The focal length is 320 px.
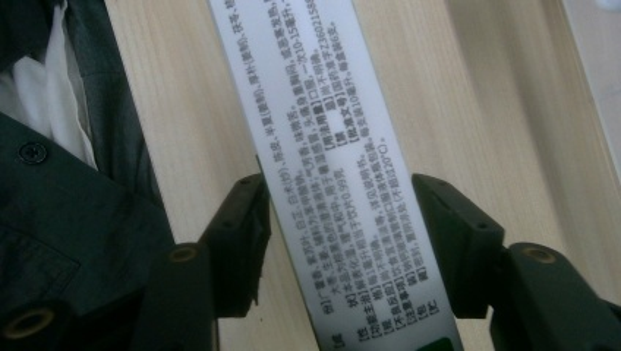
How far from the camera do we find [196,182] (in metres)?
0.150

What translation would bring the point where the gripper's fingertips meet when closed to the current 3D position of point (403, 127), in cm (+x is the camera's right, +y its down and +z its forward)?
(3.7, -3.2, 4.2)

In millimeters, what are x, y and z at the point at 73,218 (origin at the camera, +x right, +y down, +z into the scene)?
(-153, 27, 205)

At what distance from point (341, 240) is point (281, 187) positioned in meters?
0.015

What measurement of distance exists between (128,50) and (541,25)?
199 mm

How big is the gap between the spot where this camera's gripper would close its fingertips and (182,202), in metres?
0.078

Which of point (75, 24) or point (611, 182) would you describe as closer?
point (611, 182)

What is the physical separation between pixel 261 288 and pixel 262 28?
0.123 m

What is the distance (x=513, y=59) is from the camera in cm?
15.5

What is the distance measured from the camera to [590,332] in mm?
46

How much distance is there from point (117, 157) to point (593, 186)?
282mm

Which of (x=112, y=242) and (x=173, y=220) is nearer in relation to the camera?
(x=173, y=220)

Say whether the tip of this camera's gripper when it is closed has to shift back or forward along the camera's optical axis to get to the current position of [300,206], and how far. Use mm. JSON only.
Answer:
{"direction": "back", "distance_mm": 52}

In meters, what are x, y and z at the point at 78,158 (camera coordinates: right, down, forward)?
(-0.152, -0.012, 0.208)

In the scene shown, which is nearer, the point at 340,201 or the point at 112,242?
the point at 340,201

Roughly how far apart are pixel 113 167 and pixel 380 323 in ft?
0.715

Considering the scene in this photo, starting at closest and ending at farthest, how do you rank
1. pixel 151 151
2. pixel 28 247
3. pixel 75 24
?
pixel 151 151
pixel 28 247
pixel 75 24

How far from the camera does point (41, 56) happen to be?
0.216 meters

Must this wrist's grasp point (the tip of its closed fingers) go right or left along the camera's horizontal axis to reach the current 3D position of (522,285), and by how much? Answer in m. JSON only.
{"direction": "right", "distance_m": 0.029}

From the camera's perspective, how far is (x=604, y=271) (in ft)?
0.525

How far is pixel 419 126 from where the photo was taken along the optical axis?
155mm

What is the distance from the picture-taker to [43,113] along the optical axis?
20.9 centimetres

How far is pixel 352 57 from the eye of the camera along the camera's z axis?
6.0 cm

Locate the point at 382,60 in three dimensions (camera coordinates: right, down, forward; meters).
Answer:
(0.036, -0.056, 0.154)

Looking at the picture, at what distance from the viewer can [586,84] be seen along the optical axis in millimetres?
157

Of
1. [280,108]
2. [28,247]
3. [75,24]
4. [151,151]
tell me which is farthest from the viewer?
[75,24]
